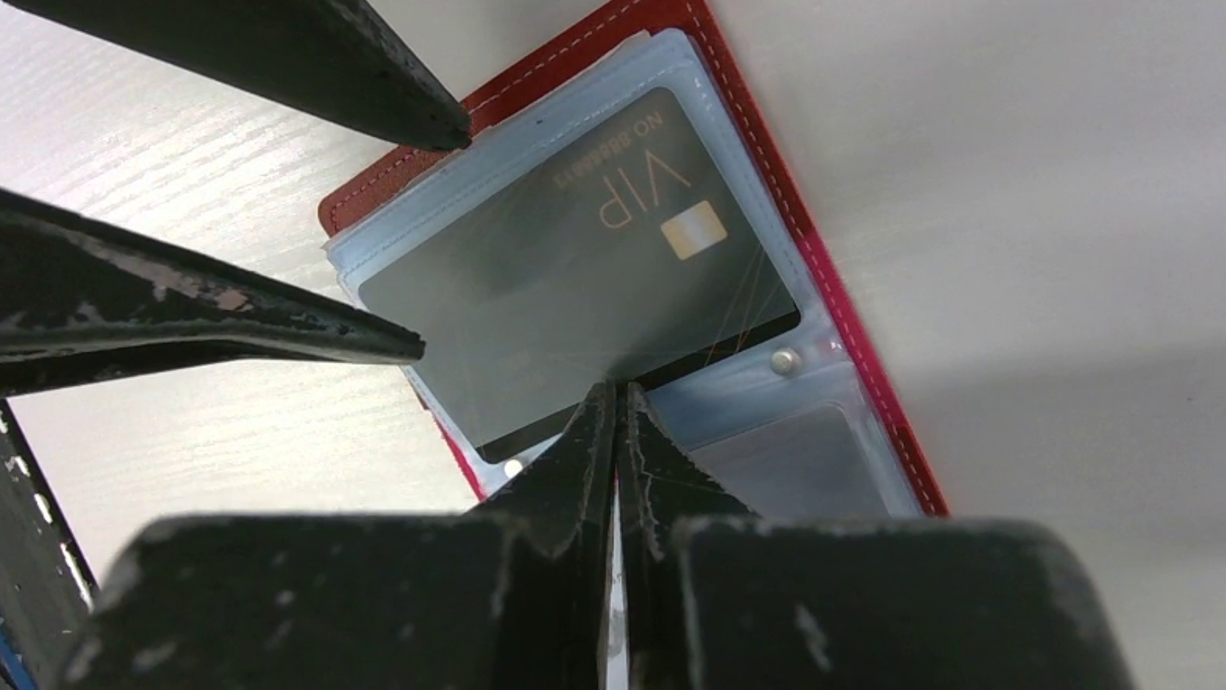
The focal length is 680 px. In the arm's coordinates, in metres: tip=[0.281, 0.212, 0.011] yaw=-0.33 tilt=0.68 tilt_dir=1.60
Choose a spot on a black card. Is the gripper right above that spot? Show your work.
Black card: at (600, 278)
Where the gripper would land: (624, 383)
Gap right in the image ≈ -0.003 m
Gap up in the image ≈ 0.027 m
Image right, in the arm's axes = (cos(yaw), sin(yaw)) = (cos(-0.33), sin(-0.33)) = (0.946, -0.324)
Image up, in the arm's axes = (-sin(yaw), cos(yaw)) = (0.324, 0.946)
Move = gap right × image right + gap up × image up = -0.003 × (0.946, -0.324) + 0.027 × (0.324, 0.946) = (0.006, 0.027) m
New position = tip + move = (0.281, 0.212) + (0.006, 0.027) = (0.287, 0.239) m
Length of the move = √(0.006² + 0.027²) = 0.028 m
Lined up (within 0.02 m)? 0.028 ≥ 0.02, so no
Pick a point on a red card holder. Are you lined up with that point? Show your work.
Red card holder: at (661, 5)
Where the gripper would land: (624, 383)
Gap right in the image ≈ 0.008 m
Gap up in the image ≈ 0.080 m
Image right, in the arm's axes = (cos(yaw), sin(yaw)) = (cos(-0.33), sin(-0.33)) = (0.946, -0.324)
Image up, in the arm's axes = (-sin(yaw), cos(yaw)) = (0.324, 0.946)
Move = gap right × image right + gap up × image up = 0.008 × (0.946, -0.324) + 0.080 × (0.324, 0.946) = (0.033, 0.073) m
New position = tip + move = (0.281, 0.212) + (0.033, 0.073) = (0.314, 0.285) m
Length of the move = √(0.033² + 0.073²) = 0.080 m
Lined up (within 0.02 m)? 0.080 ≥ 0.02, so no
